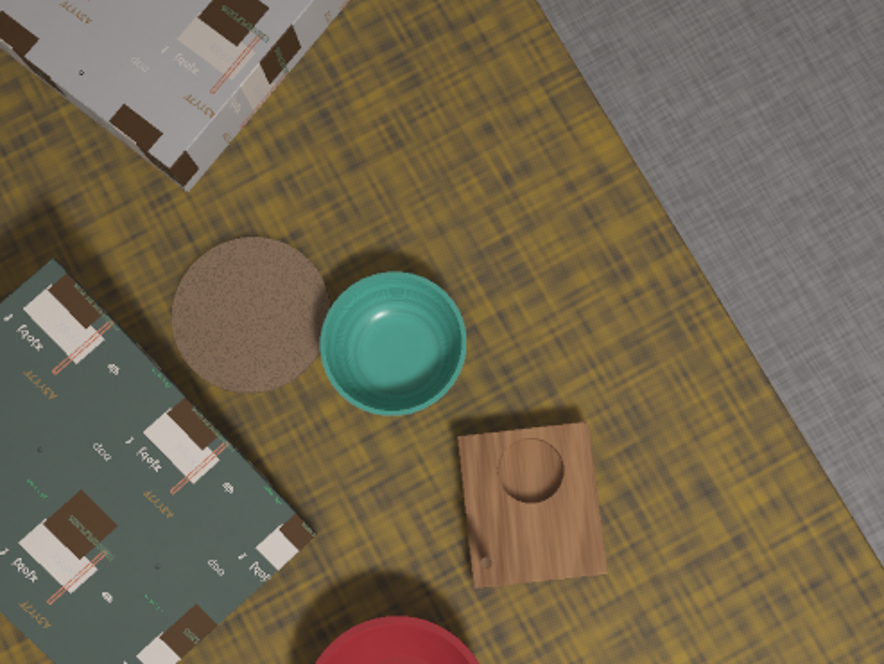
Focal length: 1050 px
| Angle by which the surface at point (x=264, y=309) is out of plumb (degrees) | 90° |
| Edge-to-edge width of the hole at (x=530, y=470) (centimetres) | 4cm |
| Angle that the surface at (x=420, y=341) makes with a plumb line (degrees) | 89° |
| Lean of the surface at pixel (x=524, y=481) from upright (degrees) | 90° |
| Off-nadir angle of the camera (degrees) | 14° |
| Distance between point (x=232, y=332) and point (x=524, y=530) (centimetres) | 22cm |
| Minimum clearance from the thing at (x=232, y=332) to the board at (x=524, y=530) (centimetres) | 10cm |
